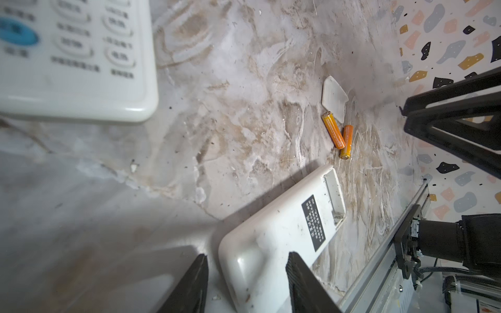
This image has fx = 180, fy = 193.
In your own frame, how far and which ways do you need to move to touch the white remote control at x=77, y=56? Left: 2.2 inches, then up: 3.6 inches, then forward: 0.2 inches.
